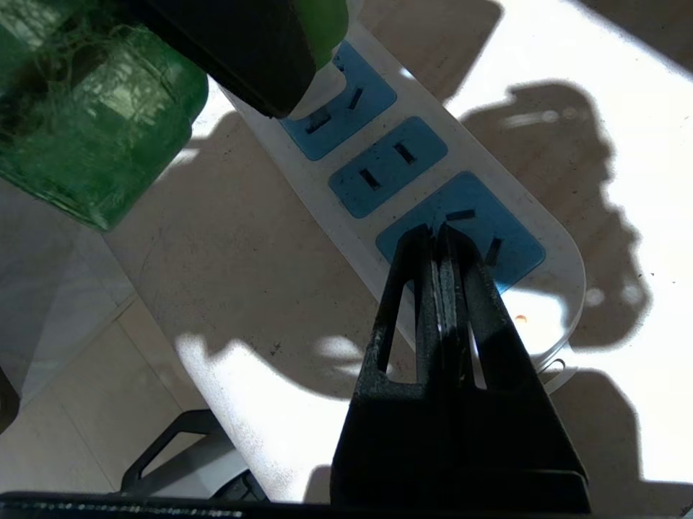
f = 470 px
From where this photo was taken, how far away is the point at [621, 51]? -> 11.7 cm
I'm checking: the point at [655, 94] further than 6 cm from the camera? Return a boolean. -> true
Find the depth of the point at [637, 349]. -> 10.3 cm
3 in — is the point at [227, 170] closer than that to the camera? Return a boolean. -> false
